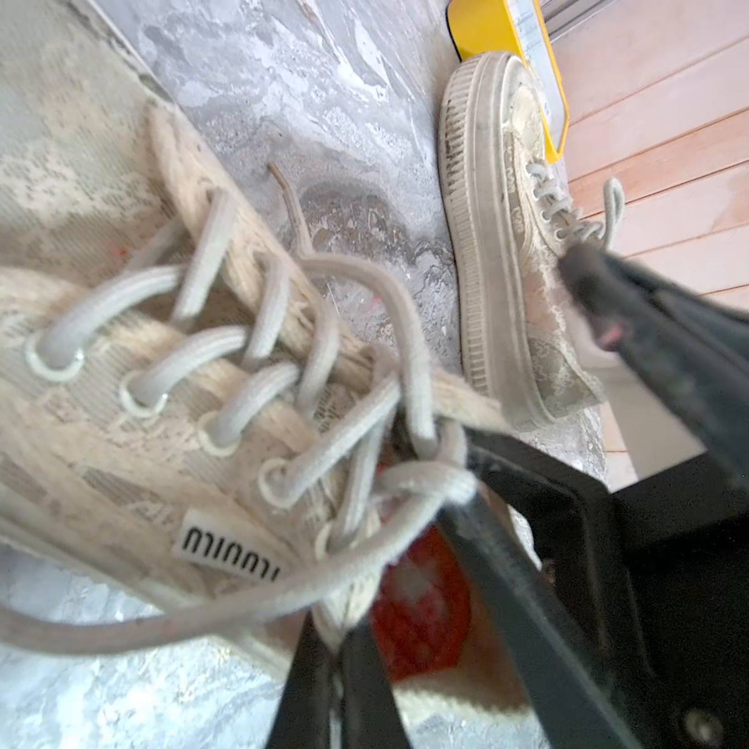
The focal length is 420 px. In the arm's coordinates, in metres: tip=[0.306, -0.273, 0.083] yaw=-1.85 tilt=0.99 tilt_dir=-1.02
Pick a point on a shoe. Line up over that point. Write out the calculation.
Shoe: pixel (515, 225)
Spot straight below the gripper: (194, 573)
Error right in the picture ~ 0.172 m
Error up in the picture ~ 0.170 m
Picture right, in the arm's axes = (cos(yaw), sin(yaw)) = (cos(-1.85), sin(-1.85)) = (-0.276, -0.961)
Picture up, in the arm's axes = (-sin(yaw), cos(yaw)) = (0.961, -0.276)
Move = error right * picture right + error up * picture up = 0.172 * (-0.276, -0.961) + 0.170 * (0.961, -0.276) = (0.116, -0.212) m
Goal = tip + move = (0.306, -0.273) + (0.116, -0.212) = (0.422, -0.485) m
Distance to move = sqrt(0.116**2 + (-0.212)**2) = 0.242 m
Lined up before the move (within 0.02 m)? 0.242 >= 0.02, so no
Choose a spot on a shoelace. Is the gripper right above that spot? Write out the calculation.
Shoelace: pixel (548, 193)
Spot straight below the gripper: (194, 573)
Error right in the picture ~ 0.194 m
Error up in the picture ~ 0.194 m
Picture right, in the arm's axes = (cos(yaw), sin(yaw)) = (cos(-1.85), sin(-1.85)) = (-0.276, -0.961)
Picture up, in the arm's axes = (-sin(yaw), cos(yaw)) = (0.961, -0.276)
Move = error right * picture right + error up * picture up = 0.194 * (-0.276, -0.961) + 0.194 * (0.961, -0.276) = (0.133, -0.240) m
Goal = tip + move = (0.306, -0.273) + (0.133, -0.240) = (0.439, -0.513) m
Distance to move = sqrt(0.133**2 + (-0.240)**2) = 0.274 m
Lined up (within 0.02 m)? 0.274 >= 0.02, so no
